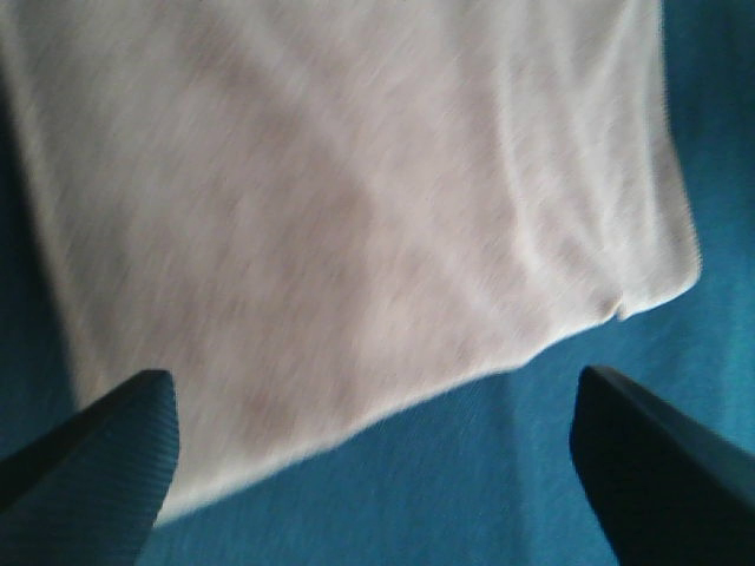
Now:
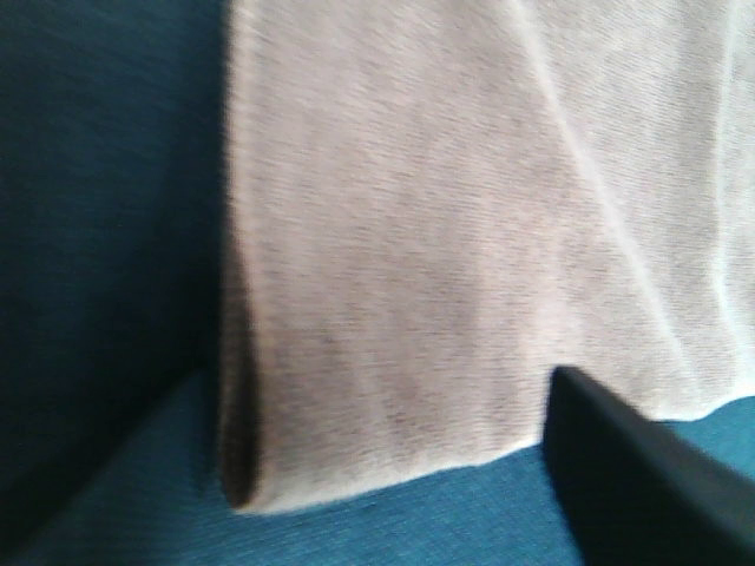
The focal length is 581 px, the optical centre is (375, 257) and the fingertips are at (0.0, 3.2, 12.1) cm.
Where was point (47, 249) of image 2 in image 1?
out of view
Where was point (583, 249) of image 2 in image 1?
[396, 254]
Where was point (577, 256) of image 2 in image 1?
[392, 261]
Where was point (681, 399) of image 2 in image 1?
[502, 354]
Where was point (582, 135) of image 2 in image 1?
[376, 161]
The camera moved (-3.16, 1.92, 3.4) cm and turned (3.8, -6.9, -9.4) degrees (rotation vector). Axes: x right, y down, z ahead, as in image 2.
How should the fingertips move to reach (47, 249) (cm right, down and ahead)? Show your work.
Same point in image 1: out of view, so can't triangulate
Depth by eye: about 10.4 cm
Right of the camera = (x - centre x) * depth / focal length = (47 - 375) * 10.4 / 581 = -5.9 cm
Down from the camera = (y - centre y) * depth / focal length = (249 - 257) * 10.4 / 581 = -0.1 cm
Offset = (right, down, depth) - fingertips = (-5.9, -0.1, 10.4) - (0.0, 3.2, 12.1) = (-5.9, -3.3, -1.7) cm
Between the fingers? no
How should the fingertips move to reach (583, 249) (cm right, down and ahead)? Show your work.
Same point in image 1: (396, 254)
Lens distortion: small
Corrected for the turn = (396, 254) rotated by (-3.8, 6.9, 9.4) degrees = (464, 302)
Shift in x = 464 - 583 = -119 px
Pixels from centre = 464 - 375 = 89 px
Depth = (focal length * move right - pixels from centre * move ahead) / shift = (581 * (-3.16) - 89 * 3.4) / (-119) = (-1835.96 - 302.6) / (-119) = -2138.56 / (-119) = 18.0 cm
Right of the camera = (x - centre x) * depth / focal length = (583 - 375) * 18.0 / 581 = 6.4 cm
Down from the camera = (y - centre y) * depth / focal length = (249 - 257) * 18.0 / 581 = -0.2 cm
Offset = (right, down, depth) - fingertips = (6.4, -0.2, 18.0) - (0.0, 3.2, 12.1) = (6.4, -3.4, 5.9) cm
Between the fingers? no
